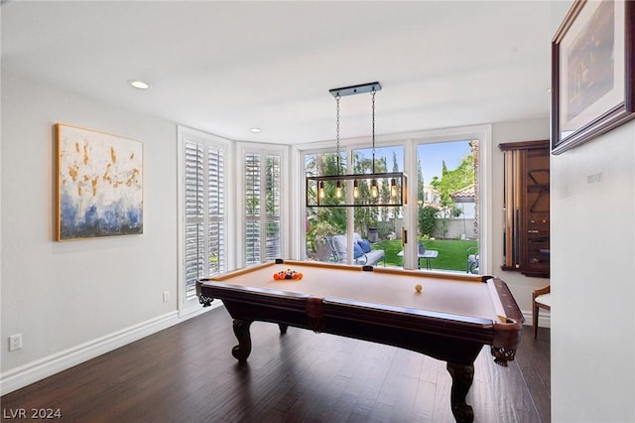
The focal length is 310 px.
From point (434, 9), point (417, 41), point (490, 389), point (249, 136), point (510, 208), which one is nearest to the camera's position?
point (434, 9)

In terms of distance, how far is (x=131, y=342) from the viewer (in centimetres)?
333

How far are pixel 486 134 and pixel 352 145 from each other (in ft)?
5.98

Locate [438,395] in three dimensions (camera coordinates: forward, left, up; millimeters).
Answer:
(2314, -910, -1389)

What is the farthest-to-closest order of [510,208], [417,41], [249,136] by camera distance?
[249,136], [510,208], [417,41]

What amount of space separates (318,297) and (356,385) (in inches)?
35.4

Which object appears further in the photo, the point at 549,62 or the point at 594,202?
the point at 549,62

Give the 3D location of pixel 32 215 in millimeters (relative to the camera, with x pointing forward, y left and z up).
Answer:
(2582, 2401, -38)

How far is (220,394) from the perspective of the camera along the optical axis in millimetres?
2342

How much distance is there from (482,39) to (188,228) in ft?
12.3

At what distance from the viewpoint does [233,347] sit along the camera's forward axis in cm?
314

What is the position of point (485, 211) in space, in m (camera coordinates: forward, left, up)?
(3.97, -2.18, 0.01)

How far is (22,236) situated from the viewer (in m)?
2.52

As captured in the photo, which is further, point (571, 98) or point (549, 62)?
point (549, 62)

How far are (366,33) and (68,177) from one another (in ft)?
9.33

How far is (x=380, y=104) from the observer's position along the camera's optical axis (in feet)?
10.5

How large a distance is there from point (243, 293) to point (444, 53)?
2.29 meters

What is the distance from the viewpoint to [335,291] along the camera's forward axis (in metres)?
2.45

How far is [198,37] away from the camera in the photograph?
6.36 feet

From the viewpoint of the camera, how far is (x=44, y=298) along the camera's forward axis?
8.72 ft

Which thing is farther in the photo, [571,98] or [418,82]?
[418,82]

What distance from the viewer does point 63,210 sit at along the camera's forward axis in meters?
2.76

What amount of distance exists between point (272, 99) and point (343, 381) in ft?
8.75
